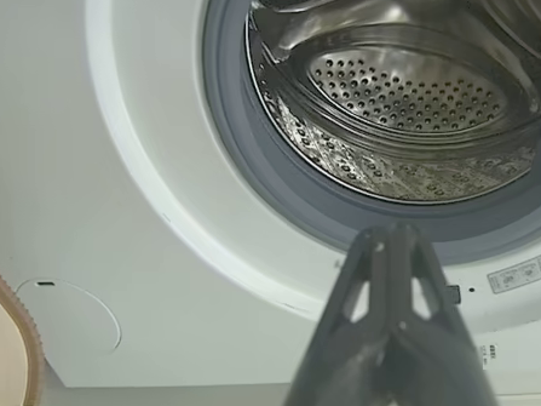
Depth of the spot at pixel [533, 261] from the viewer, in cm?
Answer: 51.0cm.
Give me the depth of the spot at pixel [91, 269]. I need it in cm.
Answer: 61.6cm.
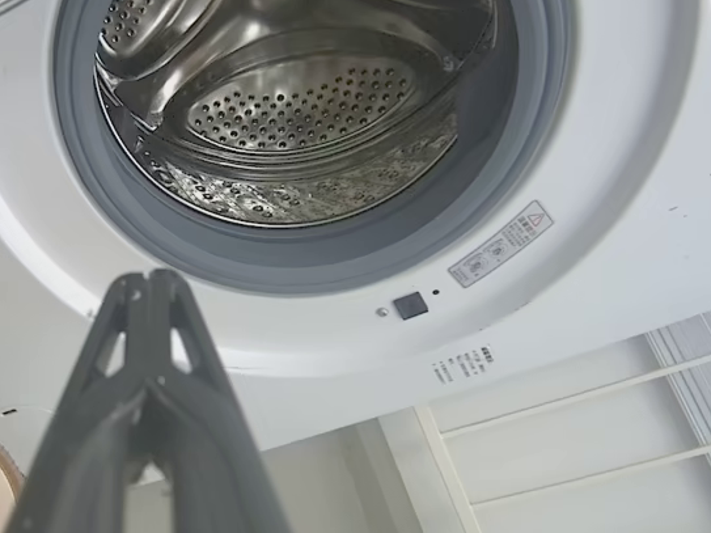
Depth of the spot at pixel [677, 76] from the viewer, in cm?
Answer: 47.1cm.
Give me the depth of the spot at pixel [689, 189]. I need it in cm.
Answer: 51.6cm.
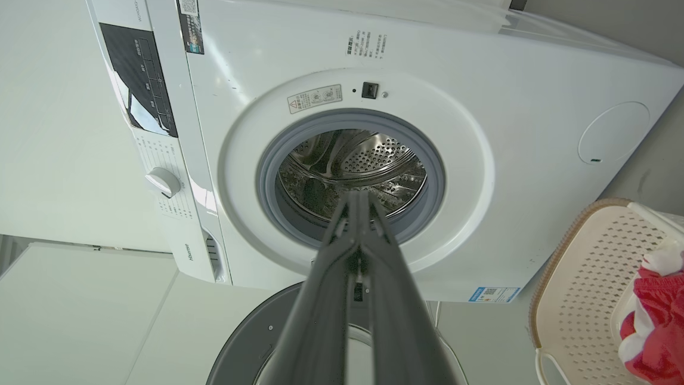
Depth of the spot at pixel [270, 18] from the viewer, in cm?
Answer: 34.3cm.
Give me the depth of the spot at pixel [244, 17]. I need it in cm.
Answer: 34.4cm.
